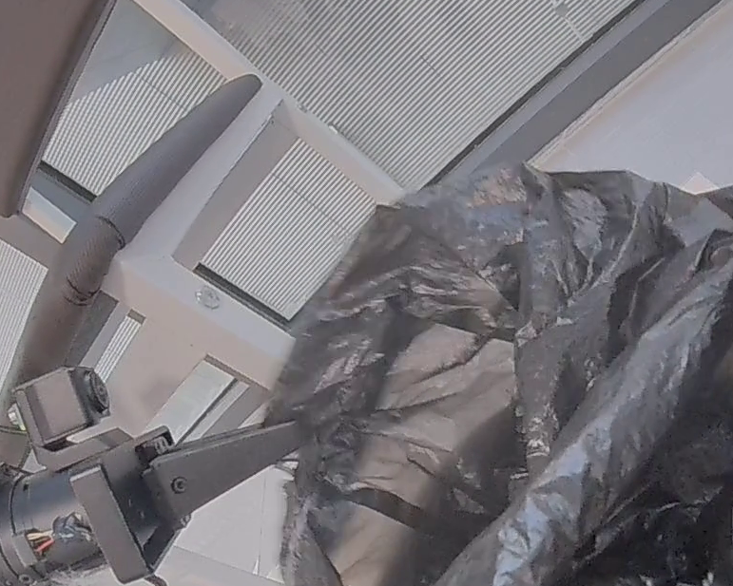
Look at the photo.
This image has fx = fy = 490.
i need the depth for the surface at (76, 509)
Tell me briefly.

The surface at (76, 509) lies at roughly 18 cm from the camera.

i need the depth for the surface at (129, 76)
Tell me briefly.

The surface at (129, 76) lies at roughly 78 cm from the camera.

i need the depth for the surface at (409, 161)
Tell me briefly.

The surface at (409, 161) lies at roughly 91 cm from the camera.

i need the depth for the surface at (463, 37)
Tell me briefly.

The surface at (463, 37) lies at roughly 79 cm from the camera.

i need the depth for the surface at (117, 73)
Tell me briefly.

The surface at (117, 73) lies at roughly 77 cm from the camera.

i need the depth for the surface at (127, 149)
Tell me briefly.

The surface at (127, 149) lies at roughly 84 cm from the camera.

